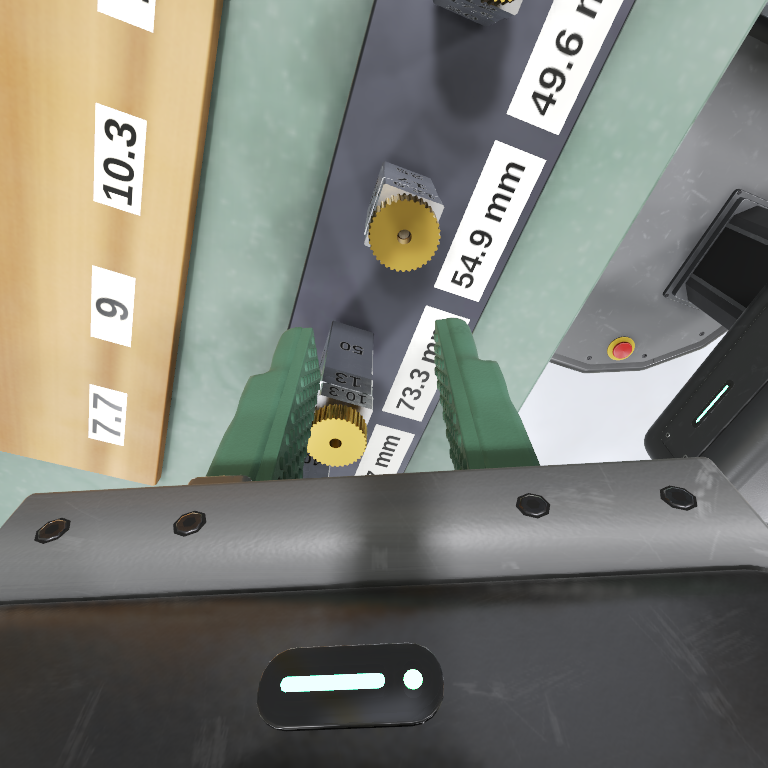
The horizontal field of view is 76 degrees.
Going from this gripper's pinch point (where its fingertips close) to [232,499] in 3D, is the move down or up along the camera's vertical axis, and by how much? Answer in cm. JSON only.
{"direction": "down", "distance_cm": 3.0}

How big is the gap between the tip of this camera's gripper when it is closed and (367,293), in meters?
0.103

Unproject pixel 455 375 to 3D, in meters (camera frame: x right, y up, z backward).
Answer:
(0.019, 0.002, -0.127)

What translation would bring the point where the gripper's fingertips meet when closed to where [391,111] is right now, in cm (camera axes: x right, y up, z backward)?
(0.6, 10.8, -5.0)

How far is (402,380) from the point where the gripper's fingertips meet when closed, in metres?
0.126

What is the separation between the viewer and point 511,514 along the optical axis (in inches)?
2.73

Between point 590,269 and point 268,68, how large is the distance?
0.191m

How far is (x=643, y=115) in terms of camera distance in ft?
0.751

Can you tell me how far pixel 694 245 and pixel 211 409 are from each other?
0.796 meters

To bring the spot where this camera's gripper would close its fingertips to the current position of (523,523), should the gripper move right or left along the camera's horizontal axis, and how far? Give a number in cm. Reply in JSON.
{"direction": "right", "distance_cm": 2.2}

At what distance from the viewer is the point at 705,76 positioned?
221 millimetres

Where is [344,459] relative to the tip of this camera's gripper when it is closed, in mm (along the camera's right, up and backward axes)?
(-14, -44, -44)

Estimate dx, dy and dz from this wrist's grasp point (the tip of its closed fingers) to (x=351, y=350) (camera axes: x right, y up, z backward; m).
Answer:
(-0.014, 0.005, -0.084)

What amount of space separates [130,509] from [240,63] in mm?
218

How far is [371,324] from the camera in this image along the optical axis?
10.60 inches

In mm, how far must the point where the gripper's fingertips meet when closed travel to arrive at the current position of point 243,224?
137

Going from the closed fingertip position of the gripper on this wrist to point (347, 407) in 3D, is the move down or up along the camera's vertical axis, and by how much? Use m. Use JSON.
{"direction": "down", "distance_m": 0.022}

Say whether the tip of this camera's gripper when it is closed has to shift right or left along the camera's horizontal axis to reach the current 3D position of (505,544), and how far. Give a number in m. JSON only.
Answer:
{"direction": "right", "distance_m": 0.019}

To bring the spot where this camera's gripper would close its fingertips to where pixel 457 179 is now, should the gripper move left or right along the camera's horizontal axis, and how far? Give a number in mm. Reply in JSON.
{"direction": "right", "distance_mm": 37}

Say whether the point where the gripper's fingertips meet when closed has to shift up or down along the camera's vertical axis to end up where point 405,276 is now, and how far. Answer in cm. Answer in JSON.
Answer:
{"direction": "up", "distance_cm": 4.5}
